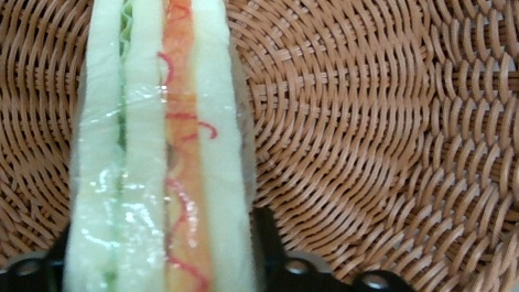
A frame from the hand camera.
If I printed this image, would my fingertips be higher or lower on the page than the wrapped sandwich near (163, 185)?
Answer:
In the image, the fingertips appear lower than the wrapped sandwich near (163, 185).
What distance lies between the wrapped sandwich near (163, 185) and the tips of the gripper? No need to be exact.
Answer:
About 4 cm from the wrapped sandwich near (163, 185).
